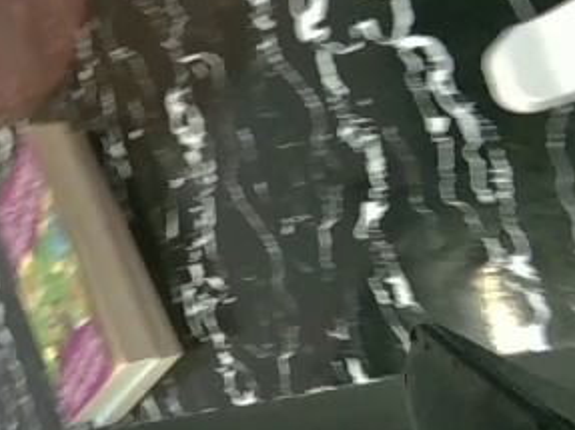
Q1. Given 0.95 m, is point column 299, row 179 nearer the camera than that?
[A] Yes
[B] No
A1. A

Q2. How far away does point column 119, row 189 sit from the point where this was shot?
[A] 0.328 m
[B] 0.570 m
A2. B

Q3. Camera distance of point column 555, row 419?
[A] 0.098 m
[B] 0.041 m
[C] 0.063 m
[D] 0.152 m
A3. A

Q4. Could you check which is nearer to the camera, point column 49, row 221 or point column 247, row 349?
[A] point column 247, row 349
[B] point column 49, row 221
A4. A

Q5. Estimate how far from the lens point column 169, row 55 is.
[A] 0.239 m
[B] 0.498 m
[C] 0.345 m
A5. B

